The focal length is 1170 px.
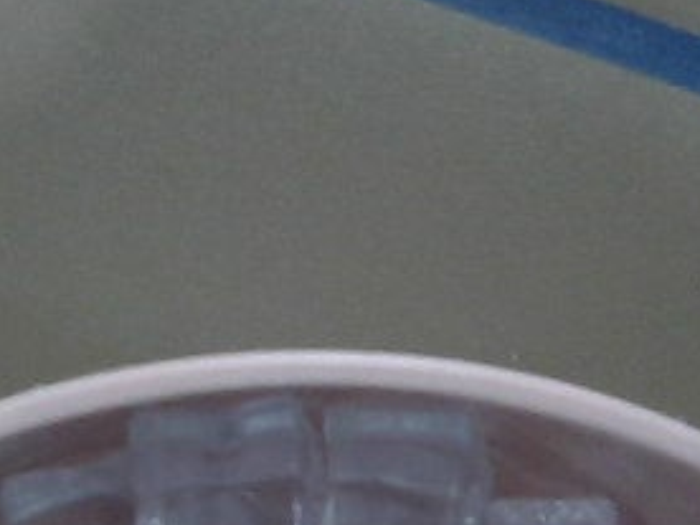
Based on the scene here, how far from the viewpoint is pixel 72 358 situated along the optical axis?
0.693ft

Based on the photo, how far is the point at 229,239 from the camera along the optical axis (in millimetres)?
214

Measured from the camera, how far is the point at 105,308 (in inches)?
8.33

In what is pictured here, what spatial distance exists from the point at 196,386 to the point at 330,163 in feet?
0.344

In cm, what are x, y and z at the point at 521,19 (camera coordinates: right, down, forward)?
(3.1, -4.4, 21.9)

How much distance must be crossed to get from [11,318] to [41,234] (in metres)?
0.016

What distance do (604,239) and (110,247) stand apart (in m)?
0.092

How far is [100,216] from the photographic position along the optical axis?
0.211m

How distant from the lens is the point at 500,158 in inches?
8.67

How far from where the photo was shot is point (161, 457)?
0.519 ft

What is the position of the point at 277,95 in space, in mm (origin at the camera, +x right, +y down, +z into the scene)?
(-13, -30, 214)

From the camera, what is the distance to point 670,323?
0.227m

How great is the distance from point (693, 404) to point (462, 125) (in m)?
0.069

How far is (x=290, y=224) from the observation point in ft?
0.707

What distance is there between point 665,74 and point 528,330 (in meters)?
0.053

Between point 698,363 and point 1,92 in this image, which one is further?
point 698,363

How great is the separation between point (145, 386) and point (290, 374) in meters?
0.015

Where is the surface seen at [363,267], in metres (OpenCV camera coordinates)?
(0.002, 0.001, 0.218)

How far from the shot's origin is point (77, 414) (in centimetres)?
11.5
